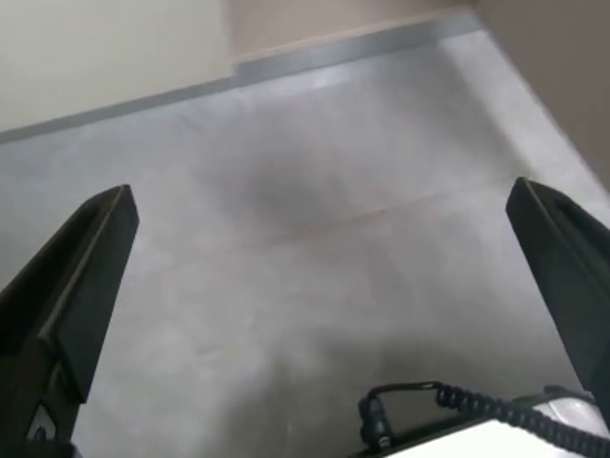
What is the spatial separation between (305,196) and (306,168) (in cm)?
4.4

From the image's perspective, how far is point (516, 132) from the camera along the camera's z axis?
0.81 meters

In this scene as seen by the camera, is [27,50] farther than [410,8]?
No

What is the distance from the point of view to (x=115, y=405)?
671 mm

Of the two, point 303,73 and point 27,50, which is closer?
point 27,50

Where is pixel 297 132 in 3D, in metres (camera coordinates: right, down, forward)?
(-0.012, -0.147, 0.772)

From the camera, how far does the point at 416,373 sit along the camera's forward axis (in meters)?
0.72

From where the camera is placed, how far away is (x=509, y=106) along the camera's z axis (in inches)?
32.40

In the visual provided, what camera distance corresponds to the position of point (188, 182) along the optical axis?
0.73m

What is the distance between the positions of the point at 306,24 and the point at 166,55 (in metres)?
0.22

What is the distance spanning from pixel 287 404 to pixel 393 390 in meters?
0.14

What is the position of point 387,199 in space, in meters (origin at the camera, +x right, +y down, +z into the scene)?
(0.123, -0.045, 0.764)

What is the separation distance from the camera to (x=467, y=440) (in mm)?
475

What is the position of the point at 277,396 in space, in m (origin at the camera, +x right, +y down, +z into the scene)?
(-0.038, 0.228, 0.693)

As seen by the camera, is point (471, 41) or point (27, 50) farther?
point (471, 41)

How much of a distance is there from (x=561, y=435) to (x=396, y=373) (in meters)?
0.27

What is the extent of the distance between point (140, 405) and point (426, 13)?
0.68 metres

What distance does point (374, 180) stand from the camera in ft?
2.52

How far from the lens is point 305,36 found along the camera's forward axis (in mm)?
704

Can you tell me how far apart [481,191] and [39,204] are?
653mm

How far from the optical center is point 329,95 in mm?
791
